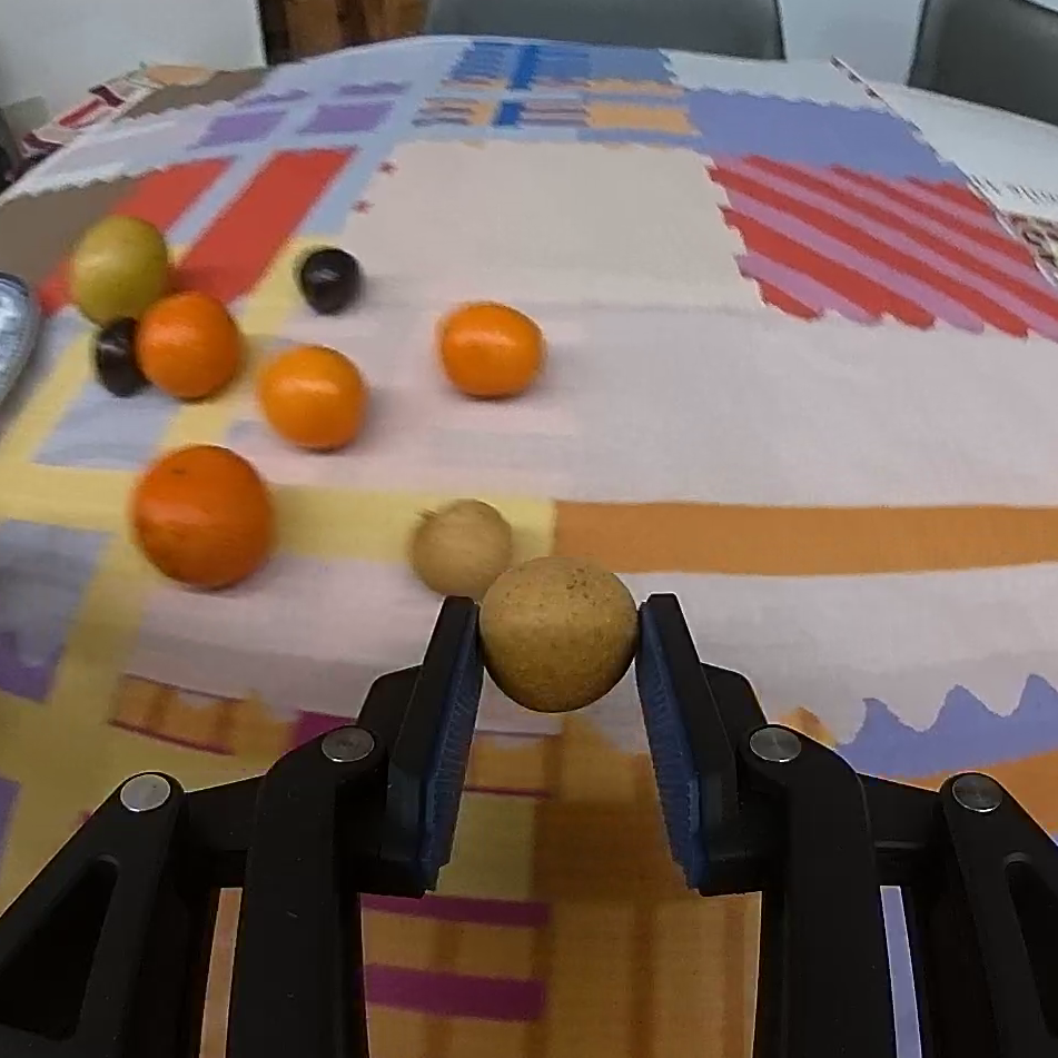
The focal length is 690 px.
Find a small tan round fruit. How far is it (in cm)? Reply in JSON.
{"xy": [458, 551], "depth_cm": 16.0}
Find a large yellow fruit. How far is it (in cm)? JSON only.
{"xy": [118, 269], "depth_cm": 23.5}
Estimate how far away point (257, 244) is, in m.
0.31
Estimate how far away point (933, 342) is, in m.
0.26
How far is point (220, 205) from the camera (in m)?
0.34
